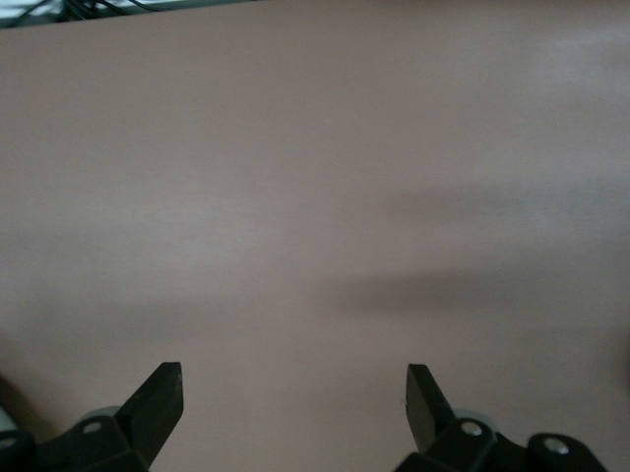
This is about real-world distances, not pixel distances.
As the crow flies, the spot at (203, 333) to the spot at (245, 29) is 29 cm.
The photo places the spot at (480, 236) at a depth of 35 cm.
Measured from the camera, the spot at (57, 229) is 37 cm away.
